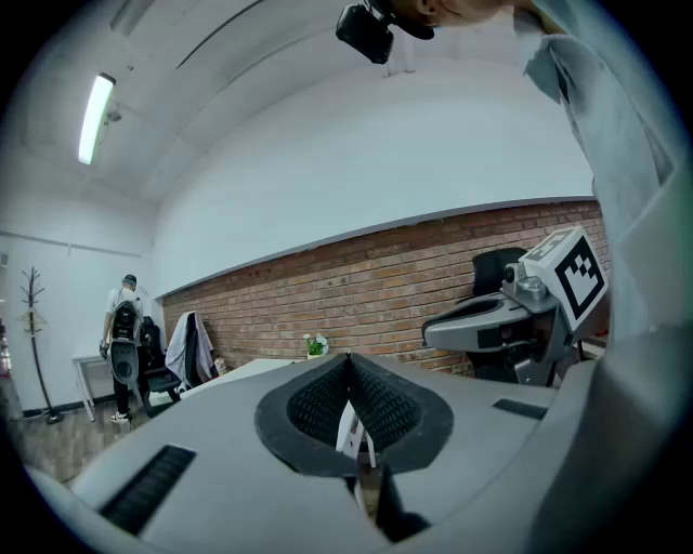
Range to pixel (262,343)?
Roughly 1.100 m
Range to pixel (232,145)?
Roughly 1.269 m
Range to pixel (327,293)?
Roughly 0.982 m
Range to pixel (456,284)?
Roughly 0.774 m
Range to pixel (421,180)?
Roughly 0.726 m
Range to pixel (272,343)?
Roughly 1.072 m
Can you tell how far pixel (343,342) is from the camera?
Roughly 0.925 m
